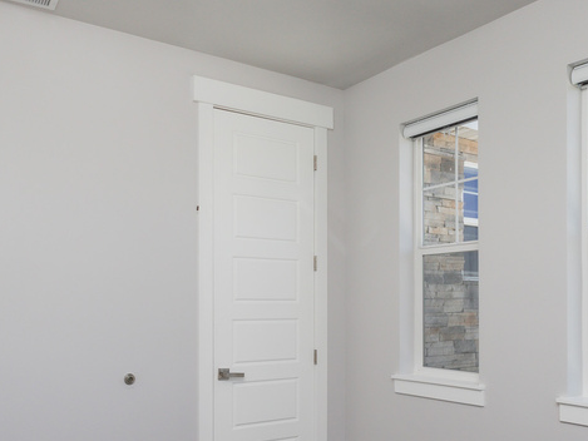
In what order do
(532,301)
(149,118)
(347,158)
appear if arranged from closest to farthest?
(532,301)
(149,118)
(347,158)

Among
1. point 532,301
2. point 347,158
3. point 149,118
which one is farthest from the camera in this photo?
point 347,158

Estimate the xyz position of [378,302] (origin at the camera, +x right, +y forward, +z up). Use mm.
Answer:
(542, 4046, -529)

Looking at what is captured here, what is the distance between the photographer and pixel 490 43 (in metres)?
3.39

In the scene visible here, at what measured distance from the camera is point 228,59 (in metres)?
3.94

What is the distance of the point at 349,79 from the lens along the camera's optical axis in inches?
169

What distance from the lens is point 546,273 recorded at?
2991mm

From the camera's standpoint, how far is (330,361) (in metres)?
4.20

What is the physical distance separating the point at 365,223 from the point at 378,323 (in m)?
0.66

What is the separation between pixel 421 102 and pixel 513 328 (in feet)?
4.79

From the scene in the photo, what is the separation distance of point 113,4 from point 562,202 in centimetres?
236

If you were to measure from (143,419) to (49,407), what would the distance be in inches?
19.9

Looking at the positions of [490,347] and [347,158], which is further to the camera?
[347,158]

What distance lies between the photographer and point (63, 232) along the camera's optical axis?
3312 millimetres

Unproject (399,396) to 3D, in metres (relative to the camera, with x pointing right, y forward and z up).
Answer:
(0.64, 3.81, -1.07)

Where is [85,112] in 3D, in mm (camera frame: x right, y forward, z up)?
(-1086, 3437, 561)

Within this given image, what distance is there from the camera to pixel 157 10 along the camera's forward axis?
3318 mm

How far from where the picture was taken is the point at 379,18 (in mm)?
3372

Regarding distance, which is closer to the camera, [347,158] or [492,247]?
[492,247]

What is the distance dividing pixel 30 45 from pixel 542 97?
8.29ft

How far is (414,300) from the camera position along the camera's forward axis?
3930mm

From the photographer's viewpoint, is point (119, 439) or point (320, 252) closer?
point (119, 439)

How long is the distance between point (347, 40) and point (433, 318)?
5.58 feet
